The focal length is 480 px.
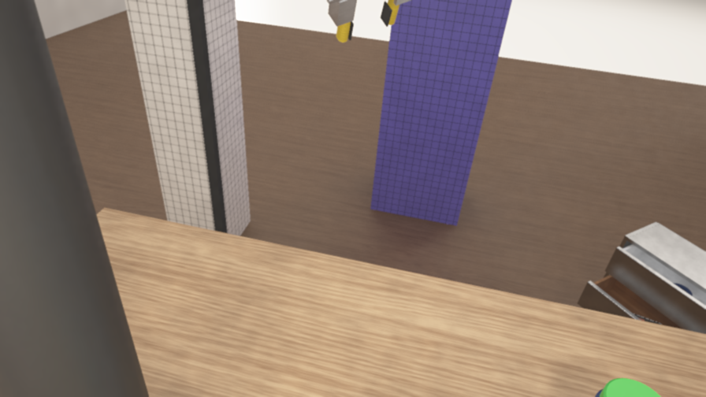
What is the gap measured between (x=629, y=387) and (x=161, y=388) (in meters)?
0.491

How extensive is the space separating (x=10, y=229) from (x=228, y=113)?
165.1cm

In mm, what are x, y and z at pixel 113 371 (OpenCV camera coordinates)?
(-142, 103, 286)

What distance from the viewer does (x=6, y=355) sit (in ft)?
0.791

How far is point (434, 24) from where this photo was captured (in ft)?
5.986

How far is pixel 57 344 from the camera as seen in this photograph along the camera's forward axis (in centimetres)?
24.7

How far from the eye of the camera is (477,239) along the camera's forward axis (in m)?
2.243

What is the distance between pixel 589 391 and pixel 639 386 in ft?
0.468

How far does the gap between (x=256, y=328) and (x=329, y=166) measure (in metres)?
2.077

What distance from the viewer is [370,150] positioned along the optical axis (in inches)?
112.36

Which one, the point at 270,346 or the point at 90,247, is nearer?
the point at 90,247

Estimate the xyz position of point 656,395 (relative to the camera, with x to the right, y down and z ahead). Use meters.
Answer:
(0.284, 0.184, 0.450)

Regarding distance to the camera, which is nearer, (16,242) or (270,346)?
(16,242)

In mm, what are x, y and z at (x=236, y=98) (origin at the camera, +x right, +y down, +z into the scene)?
(-443, -380, 1835)

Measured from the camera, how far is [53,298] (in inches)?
9.20

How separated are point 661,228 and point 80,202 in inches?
64.19

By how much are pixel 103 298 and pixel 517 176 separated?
8.846 ft

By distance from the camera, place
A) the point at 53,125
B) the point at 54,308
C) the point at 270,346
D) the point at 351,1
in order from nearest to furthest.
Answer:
the point at 53,125
the point at 54,308
the point at 351,1
the point at 270,346

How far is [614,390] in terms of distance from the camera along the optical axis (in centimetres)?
45.1

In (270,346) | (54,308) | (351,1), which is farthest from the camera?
(270,346)

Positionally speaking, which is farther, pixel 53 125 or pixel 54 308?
pixel 54 308

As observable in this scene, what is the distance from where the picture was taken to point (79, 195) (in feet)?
0.763

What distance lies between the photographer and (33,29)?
191mm
